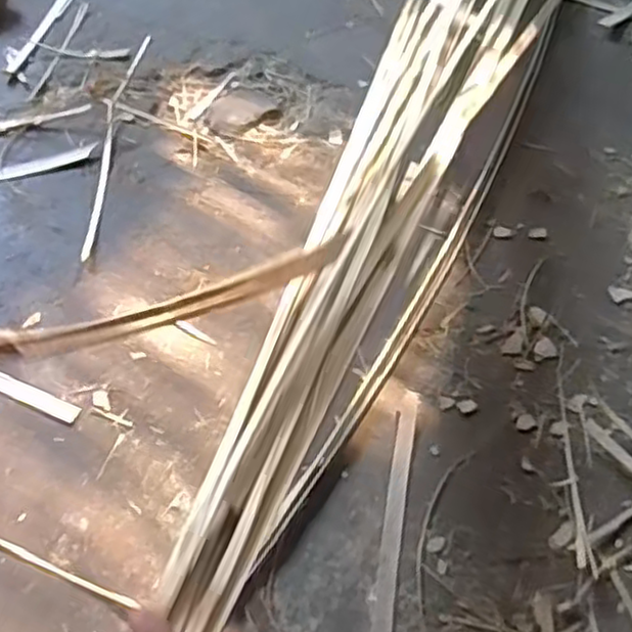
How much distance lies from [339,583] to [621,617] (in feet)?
0.901

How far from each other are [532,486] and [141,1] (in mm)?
1037

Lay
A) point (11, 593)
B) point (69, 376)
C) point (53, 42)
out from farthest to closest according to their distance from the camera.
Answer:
1. point (53, 42)
2. point (69, 376)
3. point (11, 593)

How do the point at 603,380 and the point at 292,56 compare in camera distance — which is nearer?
the point at 603,380

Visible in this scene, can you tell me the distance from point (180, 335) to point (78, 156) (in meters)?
0.364

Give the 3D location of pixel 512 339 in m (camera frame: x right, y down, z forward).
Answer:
(0.240, 0.026, 0.944)

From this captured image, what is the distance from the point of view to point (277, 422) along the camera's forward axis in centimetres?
57.3

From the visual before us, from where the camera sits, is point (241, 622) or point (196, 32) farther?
point (196, 32)

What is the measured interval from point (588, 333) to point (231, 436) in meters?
0.555

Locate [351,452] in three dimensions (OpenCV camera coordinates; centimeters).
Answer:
(3.6, 15.4, 85.0)

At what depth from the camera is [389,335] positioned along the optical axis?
0.935 meters

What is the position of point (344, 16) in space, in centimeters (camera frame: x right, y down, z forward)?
(4.8, -53.9, 127.6)

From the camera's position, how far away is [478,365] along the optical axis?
92.5 cm

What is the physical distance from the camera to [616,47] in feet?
4.154

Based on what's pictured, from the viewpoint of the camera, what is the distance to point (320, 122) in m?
1.142

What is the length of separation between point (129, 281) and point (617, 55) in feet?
2.957

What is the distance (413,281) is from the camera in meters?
0.979

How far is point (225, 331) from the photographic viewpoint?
92.1 centimetres

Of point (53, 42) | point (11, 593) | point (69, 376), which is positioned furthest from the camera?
point (53, 42)

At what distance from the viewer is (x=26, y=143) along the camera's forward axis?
1.071 m

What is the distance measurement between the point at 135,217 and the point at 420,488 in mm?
531

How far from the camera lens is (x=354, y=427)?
2.835 ft

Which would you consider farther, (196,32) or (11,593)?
(196,32)
